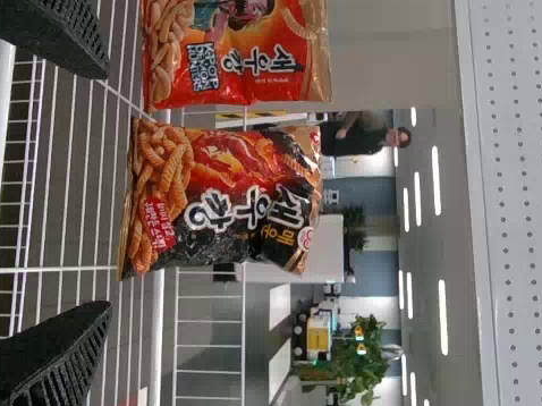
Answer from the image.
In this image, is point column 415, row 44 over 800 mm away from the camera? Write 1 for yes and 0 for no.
1
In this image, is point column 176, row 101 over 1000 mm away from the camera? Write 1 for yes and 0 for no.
0
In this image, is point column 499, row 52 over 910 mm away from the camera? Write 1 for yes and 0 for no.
0
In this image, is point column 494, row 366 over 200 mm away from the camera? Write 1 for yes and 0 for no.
1
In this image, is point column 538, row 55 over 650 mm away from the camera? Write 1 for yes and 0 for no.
0
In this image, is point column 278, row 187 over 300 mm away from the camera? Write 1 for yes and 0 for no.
1
